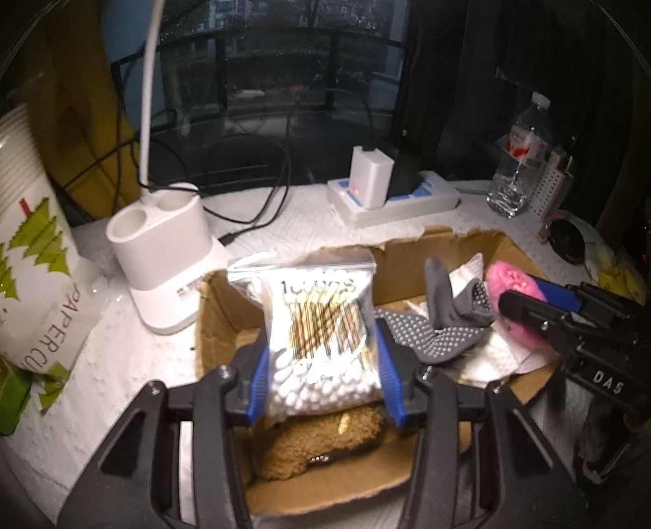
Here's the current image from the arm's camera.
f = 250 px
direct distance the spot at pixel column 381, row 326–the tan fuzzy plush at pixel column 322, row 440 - 6.4 cm
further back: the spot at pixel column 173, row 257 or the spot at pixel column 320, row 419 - The spot at pixel column 173, row 257
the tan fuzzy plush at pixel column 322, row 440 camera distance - 10.0 cm
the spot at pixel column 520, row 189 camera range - 29.9 cm
